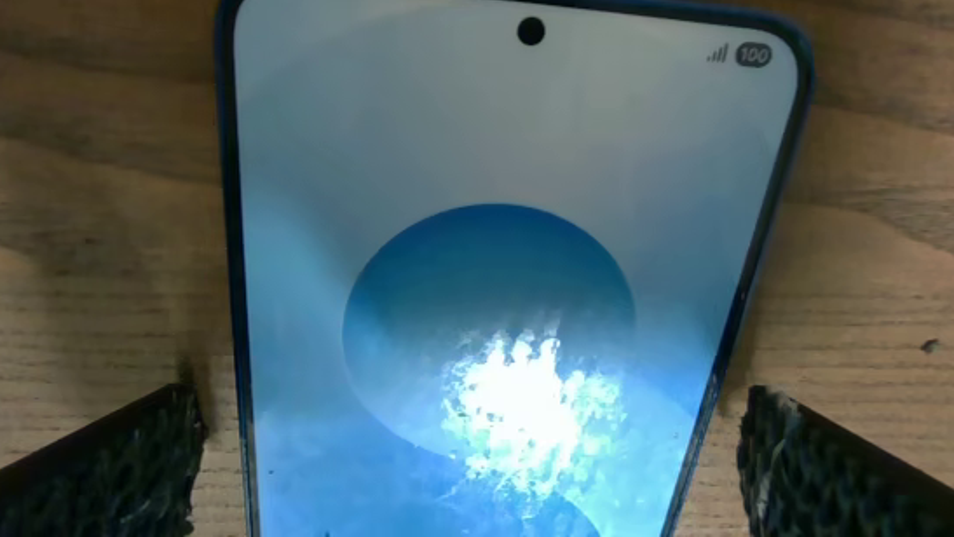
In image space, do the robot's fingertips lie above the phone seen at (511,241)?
No.
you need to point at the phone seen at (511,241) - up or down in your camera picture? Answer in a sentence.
Shift up, then it points at the phone seen at (511,241).
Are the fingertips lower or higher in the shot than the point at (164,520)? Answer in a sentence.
In the shot, the fingertips appear higher than the point at (164,520).
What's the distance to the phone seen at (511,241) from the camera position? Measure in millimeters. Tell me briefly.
84 mm, roughly.
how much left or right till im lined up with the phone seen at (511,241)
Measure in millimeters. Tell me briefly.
Something like 6 mm to the right.
